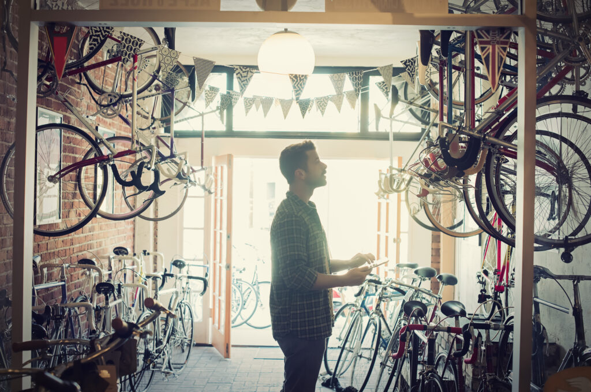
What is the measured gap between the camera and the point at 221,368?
4.59 meters

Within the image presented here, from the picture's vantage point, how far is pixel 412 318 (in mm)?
2947

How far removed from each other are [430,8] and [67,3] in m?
1.64

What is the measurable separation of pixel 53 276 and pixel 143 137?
145cm

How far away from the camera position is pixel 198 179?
4.20m

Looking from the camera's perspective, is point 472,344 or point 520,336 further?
point 472,344

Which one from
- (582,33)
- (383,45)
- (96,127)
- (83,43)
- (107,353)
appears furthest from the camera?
(383,45)

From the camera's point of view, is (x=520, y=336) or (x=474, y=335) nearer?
(x=520, y=336)

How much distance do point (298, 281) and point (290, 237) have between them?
7.6 inches

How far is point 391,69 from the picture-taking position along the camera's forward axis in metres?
3.32

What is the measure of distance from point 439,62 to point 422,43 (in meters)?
0.43

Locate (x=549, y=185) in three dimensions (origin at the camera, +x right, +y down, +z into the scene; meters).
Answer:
(1.37, -0.06, 2.49)

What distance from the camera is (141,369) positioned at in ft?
12.5

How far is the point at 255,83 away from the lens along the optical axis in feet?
18.2

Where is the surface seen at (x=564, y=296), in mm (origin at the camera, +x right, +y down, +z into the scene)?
(1690, 632, 2889)

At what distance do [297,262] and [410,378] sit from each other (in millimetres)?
1295

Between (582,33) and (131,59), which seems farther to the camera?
(131,59)

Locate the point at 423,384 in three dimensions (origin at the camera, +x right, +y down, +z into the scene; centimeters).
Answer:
(74, 108, 263)

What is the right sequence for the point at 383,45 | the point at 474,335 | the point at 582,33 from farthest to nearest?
the point at 383,45 → the point at 474,335 → the point at 582,33

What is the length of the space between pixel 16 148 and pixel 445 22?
5.70 feet

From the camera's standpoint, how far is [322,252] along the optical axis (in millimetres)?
2148

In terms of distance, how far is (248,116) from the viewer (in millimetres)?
5598

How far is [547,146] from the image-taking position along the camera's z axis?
2240mm
